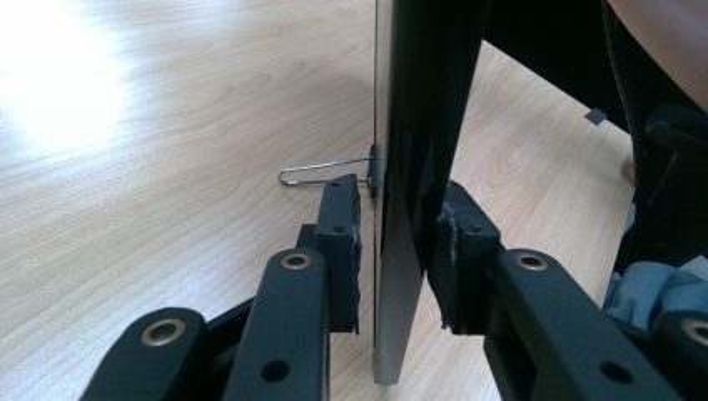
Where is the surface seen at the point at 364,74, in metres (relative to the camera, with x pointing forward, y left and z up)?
(0.396, -0.012, 0.138)

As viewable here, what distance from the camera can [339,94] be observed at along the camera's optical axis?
359 mm

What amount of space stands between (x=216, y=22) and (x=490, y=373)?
40.0 centimetres

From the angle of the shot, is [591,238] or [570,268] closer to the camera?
[570,268]

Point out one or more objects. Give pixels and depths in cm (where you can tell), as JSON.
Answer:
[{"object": "wire stand", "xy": [316, 167]}, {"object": "thin board", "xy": [393, 276], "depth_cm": 9.7}]

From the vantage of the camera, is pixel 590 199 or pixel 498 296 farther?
pixel 590 199

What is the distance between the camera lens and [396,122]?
2.69 inches

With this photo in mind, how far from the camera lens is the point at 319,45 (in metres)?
0.406

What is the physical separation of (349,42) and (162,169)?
278 millimetres

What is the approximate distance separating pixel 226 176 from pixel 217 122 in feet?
0.184

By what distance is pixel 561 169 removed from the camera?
1.288 feet

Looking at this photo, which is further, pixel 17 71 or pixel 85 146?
pixel 17 71

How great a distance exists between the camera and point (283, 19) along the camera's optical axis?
41.9 cm

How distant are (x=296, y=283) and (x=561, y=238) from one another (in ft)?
1.058

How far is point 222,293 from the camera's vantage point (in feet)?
0.680

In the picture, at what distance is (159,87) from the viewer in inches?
11.52

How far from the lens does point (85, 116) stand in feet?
0.836

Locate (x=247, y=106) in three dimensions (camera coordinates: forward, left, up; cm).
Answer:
(31.0, 9.1, 8.1)
